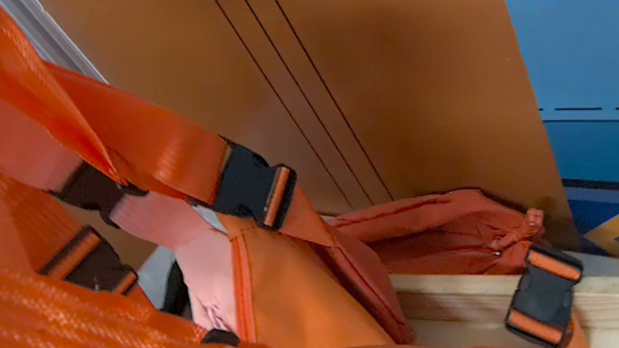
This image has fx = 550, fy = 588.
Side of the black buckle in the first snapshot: right.
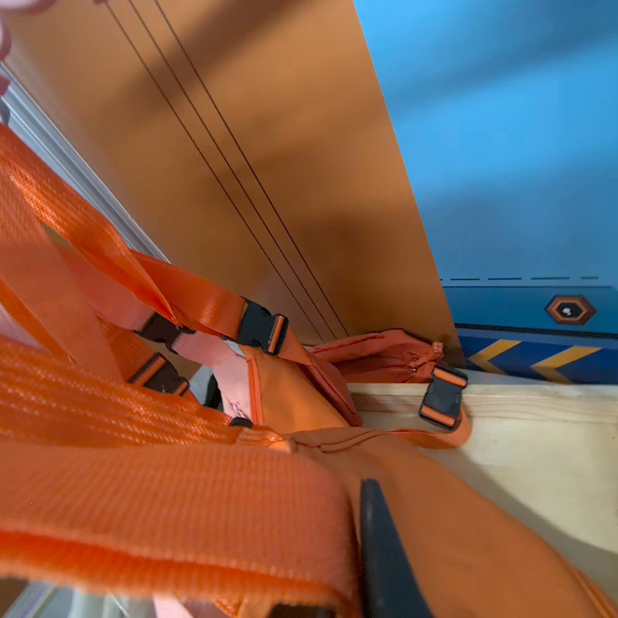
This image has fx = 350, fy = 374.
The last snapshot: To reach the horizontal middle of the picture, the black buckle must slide left.
